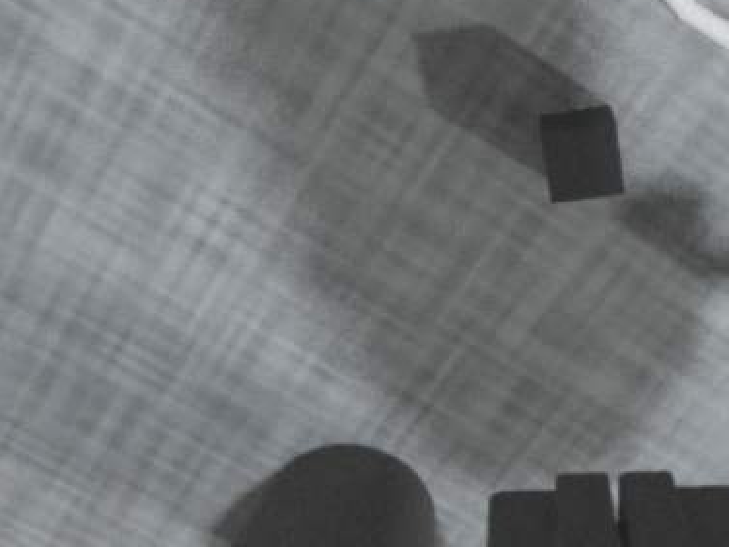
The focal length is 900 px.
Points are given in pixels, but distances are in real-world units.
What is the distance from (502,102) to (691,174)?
0.193 feet

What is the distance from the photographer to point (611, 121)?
0.23m

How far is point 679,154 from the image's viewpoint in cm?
24.7

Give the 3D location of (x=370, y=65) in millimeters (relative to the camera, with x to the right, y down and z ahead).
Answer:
(2, -59, 253)

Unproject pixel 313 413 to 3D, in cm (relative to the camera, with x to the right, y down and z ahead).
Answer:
(-1.5, 4.5, 30.3)

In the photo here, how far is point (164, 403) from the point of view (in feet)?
1.02

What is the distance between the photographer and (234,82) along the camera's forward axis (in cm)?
26.2

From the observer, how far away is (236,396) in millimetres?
306

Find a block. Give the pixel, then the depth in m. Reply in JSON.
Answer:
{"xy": [582, 154], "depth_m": 0.232}

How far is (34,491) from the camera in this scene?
33.4 cm

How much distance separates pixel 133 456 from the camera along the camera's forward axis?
0.32m

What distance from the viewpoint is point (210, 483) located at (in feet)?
1.05
